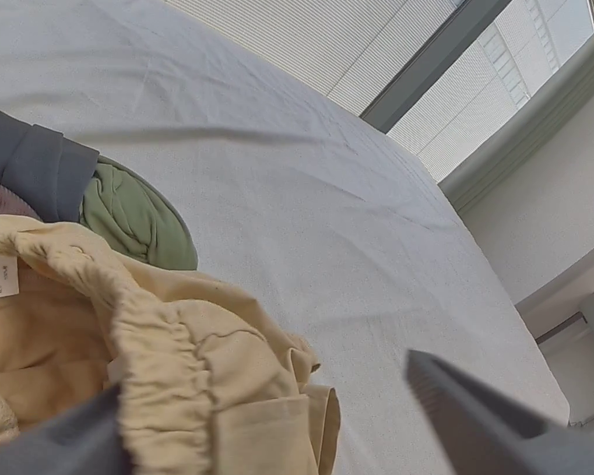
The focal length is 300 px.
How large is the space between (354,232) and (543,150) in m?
2.021

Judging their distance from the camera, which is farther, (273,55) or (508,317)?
(273,55)

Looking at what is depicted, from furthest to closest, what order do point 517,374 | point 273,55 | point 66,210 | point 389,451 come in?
point 273,55, point 517,374, point 389,451, point 66,210

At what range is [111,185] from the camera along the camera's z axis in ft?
0.747

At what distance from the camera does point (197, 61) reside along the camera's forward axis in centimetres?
58.7

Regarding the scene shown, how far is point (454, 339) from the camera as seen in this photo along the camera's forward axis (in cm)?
55.0

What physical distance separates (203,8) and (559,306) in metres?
3.019

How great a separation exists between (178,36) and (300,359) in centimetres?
77.0

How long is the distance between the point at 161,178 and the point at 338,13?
1.149 metres

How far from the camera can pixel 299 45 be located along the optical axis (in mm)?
1109

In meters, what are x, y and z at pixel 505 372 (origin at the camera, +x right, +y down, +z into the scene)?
(0.497, 0.335, 0.615)

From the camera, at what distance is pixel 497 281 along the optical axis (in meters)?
1.108

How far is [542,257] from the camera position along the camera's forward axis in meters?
1.640

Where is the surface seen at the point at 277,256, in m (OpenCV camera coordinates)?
(-0.024, 0.024, 0.383)

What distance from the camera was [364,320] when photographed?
417 millimetres

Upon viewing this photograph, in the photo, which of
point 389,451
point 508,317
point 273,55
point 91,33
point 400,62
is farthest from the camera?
point 400,62

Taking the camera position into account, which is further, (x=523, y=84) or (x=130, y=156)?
(x=523, y=84)

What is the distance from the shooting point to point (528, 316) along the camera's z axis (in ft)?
6.960

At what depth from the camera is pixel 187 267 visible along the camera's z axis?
263mm

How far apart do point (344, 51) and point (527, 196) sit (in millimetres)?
1574

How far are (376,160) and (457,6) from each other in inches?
38.30

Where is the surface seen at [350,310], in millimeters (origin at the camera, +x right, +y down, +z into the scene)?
(73, 101, 410)

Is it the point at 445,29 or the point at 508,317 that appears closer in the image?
the point at 508,317
